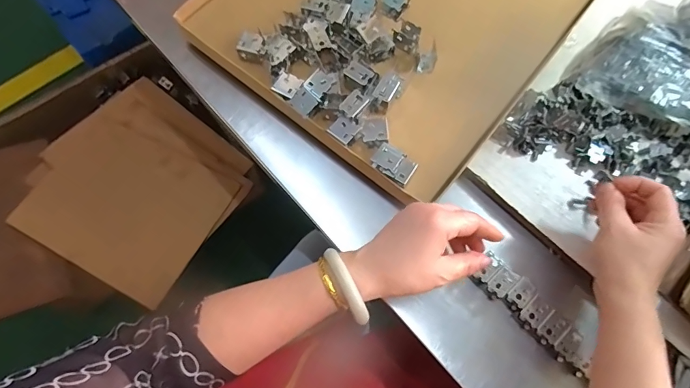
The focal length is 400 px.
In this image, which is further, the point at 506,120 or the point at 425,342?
the point at 506,120

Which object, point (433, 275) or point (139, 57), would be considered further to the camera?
point (139, 57)

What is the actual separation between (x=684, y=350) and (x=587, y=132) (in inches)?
10.29

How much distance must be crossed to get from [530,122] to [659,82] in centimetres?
14.9

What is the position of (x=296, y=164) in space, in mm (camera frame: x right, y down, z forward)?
(-65, -39, 535)

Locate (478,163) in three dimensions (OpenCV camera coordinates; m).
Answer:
(0.171, -0.040, 0.517)

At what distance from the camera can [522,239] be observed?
506 millimetres

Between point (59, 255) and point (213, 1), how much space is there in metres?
0.647

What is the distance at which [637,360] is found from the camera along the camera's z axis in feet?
1.056

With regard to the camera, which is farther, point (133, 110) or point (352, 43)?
point (133, 110)

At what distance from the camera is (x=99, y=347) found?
0.305m

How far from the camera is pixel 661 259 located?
35.6 centimetres

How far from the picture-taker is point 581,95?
1.681 feet

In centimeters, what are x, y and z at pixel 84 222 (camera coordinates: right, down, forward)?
(-57.1, 6.4, 88.7)

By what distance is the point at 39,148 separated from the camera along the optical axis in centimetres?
99.1

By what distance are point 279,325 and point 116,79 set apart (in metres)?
1.053

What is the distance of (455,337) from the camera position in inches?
18.22

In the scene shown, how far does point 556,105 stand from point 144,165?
0.852 metres

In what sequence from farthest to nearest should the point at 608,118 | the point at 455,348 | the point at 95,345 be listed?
the point at 608,118 → the point at 455,348 → the point at 95,345

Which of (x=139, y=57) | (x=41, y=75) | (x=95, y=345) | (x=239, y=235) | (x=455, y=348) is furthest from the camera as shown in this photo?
(x=41, y=75)

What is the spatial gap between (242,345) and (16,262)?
0.894m

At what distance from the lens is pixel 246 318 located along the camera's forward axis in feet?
1.112

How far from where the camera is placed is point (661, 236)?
36.3 cm
